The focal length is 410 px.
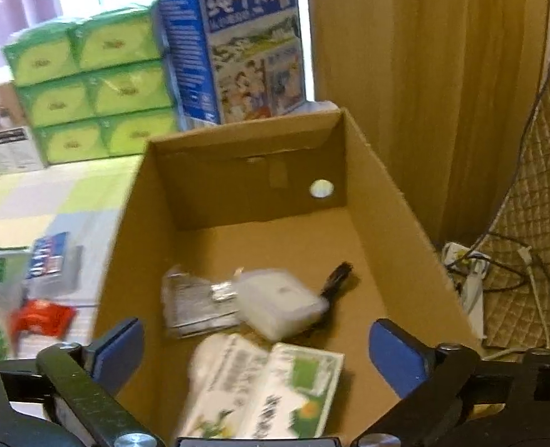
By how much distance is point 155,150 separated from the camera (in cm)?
42.2

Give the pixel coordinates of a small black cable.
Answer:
(336, 277)

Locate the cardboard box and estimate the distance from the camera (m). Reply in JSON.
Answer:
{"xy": [397, 229], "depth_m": 0.309}

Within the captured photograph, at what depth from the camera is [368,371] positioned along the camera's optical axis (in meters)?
0.328

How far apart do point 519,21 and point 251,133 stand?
0.632 m

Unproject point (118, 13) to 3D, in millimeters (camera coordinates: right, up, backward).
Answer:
(-220, 300, -507)

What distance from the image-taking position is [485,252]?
0.812 meters

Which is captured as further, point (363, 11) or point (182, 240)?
point (363, 11)

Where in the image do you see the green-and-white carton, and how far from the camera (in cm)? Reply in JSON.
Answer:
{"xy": [286, 393], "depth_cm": 28.6}

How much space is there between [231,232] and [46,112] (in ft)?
1.315

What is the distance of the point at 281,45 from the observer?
647 mm

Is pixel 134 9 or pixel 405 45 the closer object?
pixel 134 9

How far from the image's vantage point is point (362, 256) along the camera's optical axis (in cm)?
43.3

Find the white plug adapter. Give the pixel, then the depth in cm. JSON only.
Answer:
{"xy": [278, 302], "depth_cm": 33.2}

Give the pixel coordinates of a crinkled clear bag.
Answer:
(197,302)

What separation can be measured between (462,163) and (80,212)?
764 mm

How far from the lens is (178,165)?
436 millimetres

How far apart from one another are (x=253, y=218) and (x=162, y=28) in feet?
1.040

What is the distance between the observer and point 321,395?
0.928 feet

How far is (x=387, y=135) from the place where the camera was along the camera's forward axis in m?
0.803

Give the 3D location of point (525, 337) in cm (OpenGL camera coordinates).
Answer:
(48.5, -21.9, -67.7)

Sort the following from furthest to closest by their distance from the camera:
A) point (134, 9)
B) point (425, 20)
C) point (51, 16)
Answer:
point (51, 16), point (425, 20), point (134, 9)
